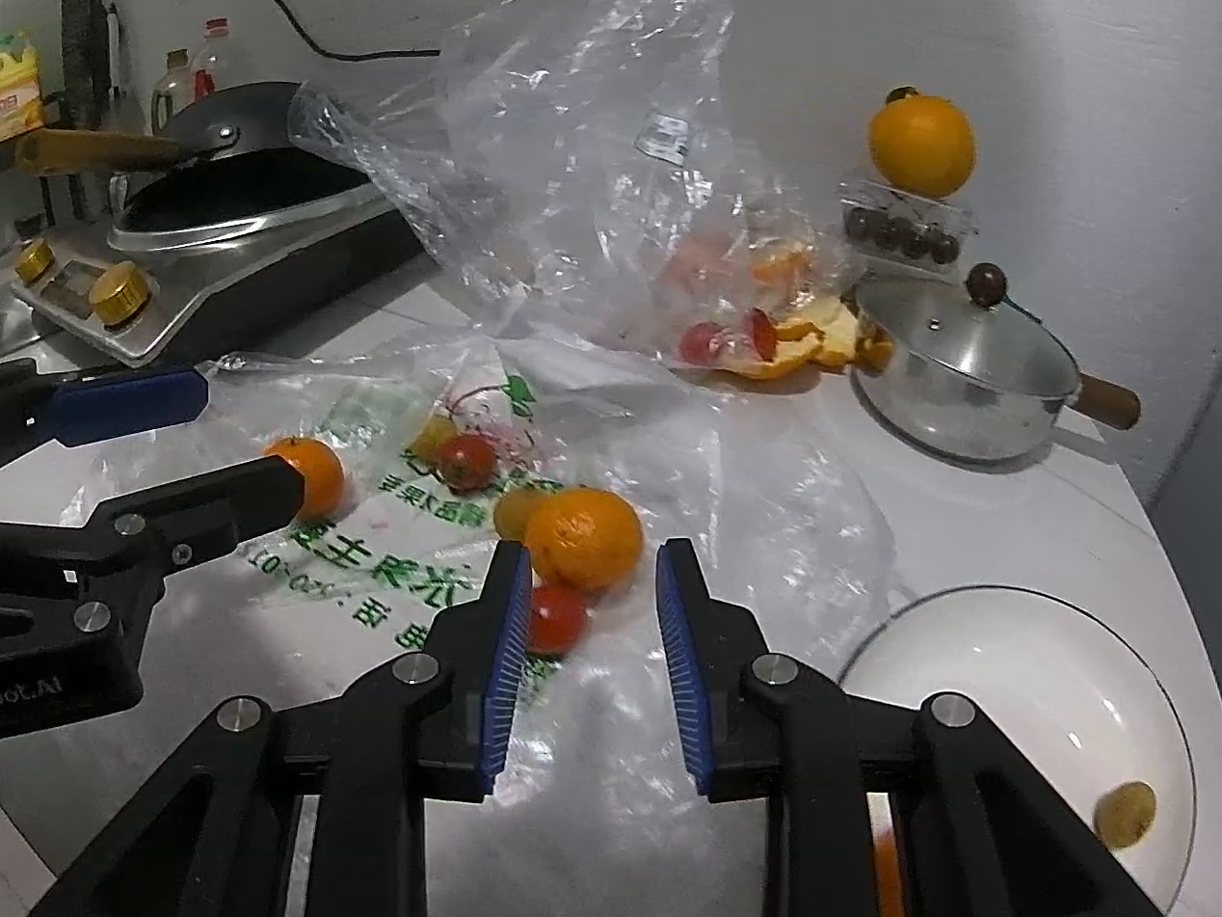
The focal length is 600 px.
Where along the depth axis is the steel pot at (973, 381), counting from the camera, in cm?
The steel pot at (973, 381) sits about 28 centimeters away.

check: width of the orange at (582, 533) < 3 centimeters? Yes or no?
no

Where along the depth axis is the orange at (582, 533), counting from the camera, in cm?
21 centimeters, roughly.

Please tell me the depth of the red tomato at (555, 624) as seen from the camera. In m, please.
It's 0.20 meters away.

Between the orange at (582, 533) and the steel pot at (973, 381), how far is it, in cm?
approx 23 centimeters

